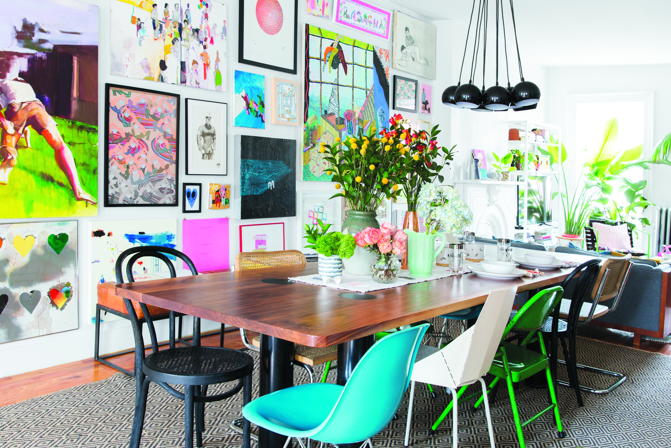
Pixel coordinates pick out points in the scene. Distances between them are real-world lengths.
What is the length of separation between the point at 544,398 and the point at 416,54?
13.7ft

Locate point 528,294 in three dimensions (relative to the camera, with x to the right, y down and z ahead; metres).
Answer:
(1.22, 0.44, 3.77)

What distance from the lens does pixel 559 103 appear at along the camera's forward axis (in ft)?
30.6

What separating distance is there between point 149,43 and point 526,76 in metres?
6.19

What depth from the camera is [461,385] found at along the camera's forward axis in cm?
231

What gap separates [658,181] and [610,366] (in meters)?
5.49

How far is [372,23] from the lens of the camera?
588 centimetres

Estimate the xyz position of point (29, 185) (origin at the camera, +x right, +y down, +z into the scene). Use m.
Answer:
(-1.84, -0.23, 3.57)

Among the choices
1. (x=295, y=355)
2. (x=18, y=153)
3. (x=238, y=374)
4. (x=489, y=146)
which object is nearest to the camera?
(x=238, y=374)

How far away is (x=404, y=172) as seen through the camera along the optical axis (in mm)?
2934

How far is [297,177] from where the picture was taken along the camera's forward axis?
17.2ft

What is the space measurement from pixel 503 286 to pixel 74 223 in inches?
106

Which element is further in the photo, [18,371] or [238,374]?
[18,371]

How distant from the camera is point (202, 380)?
2.11 m

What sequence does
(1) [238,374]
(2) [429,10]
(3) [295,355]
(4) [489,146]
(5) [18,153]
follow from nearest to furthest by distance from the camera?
1. (1) [238,374]
2. (3) [295,355]
3. (5) [18,153]
4. (2) [429,10]
5. (4) [489,146]

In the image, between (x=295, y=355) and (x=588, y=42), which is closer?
(x=295, y=355)

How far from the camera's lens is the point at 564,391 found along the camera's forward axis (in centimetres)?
359

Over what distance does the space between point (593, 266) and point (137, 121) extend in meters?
3.00

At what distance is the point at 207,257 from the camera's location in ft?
15.0

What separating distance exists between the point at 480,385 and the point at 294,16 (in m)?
3.39

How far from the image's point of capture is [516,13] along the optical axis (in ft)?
20.7

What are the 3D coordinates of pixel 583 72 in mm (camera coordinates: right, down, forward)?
(3771, -2306, 9132)

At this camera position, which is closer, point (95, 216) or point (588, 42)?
point (95, 216)
